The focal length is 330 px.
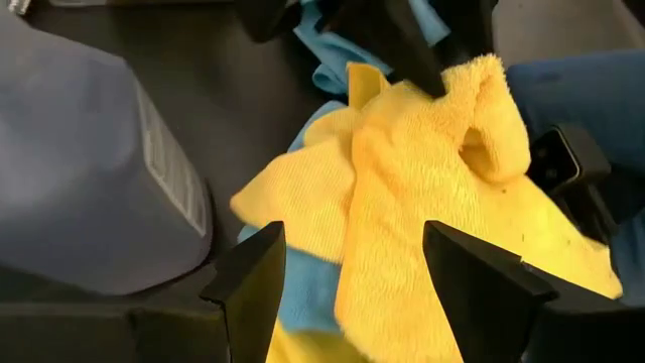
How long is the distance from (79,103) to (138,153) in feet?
0.091

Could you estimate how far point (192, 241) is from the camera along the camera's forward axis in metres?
0.204

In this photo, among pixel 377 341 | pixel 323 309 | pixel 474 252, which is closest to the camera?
pixel 474 252

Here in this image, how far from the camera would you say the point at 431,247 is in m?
0.100

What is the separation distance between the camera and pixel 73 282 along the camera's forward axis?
18.4 cm

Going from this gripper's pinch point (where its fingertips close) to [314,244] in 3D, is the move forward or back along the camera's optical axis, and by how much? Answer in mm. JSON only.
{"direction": "forward", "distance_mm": 75}

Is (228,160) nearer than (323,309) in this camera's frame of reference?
No

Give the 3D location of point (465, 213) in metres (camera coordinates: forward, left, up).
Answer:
(0.189, -0.081, -0.016)

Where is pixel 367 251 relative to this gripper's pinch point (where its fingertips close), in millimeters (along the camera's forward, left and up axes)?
(70, -13, -17)

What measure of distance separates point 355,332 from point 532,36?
1.887m

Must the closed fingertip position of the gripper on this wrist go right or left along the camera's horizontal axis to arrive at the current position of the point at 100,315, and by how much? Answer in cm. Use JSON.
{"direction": "left", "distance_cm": 3.4}

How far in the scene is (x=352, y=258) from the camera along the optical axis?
17.9 centimetres

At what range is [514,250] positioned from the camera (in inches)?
7.84

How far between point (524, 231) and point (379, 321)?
0.378ft

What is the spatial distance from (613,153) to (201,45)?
2.580ft

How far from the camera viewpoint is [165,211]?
0.544 ft

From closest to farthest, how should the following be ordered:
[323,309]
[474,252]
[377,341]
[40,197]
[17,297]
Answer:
[474,252] → [40,197] → [377,341] → [323,309] → [17,297]

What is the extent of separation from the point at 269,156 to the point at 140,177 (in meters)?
0.136

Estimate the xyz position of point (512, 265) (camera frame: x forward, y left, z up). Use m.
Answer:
(0.072, -0.042, -0.018)

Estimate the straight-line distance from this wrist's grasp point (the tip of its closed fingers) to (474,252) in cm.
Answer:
4.0

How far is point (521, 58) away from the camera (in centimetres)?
149.1

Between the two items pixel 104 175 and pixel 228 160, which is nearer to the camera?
pixel 104 175

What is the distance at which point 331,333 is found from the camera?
0.622ft

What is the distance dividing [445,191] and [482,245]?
0.112 meters

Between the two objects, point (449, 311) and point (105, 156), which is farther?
point (105, 156)

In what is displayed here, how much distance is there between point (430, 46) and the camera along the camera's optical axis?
17.2 cm

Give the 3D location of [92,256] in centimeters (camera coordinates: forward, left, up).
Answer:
(15.7, 11.3, -3.5)
